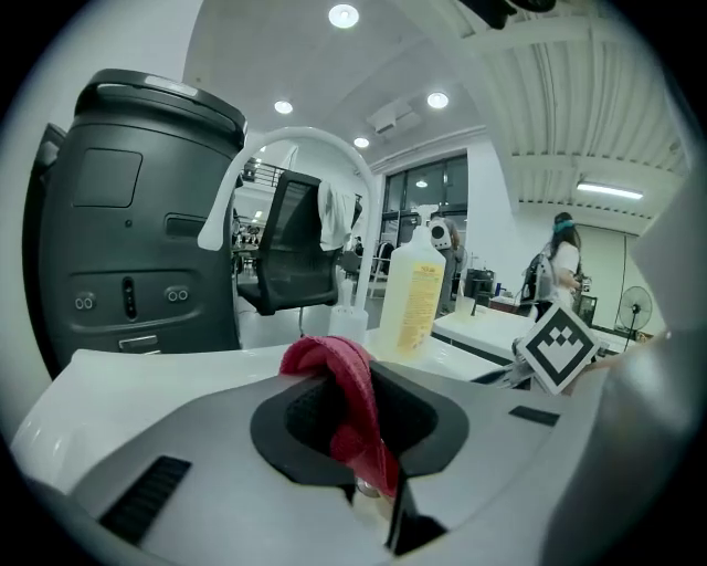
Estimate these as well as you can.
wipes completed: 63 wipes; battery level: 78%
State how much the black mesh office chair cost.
Can't tell its price from the photo.
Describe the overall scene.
A gripper holds a piece of reddish-pink fabric over a white surface, with a pump bottle of pale yellow liquid just beyond it. A large dark machine stands on the left, near a black mesh office chair with a light cloth draped on it. In the background are a bright indoor space with ceiling lights, a person with a backpack and a standing fan.
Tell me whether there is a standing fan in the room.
Yes, there is one.
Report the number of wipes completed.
63 wipes
Estimate how far from the lens the spot at pixel [274, 389] is. Reply in plain English.
I'd say 2.5in.
between the spot at pixel [236, 343] and the spot at pixel [349, 126] which is further from camera
Reply in plain English.
The spot at pixel [349, 126] lies farther out.
Depth comparison between the spot at pixel [474, 242] and the cloth @ [356, 397]: which is farther? Reply in plain English.
That would be the spot at pixel [474, 242].
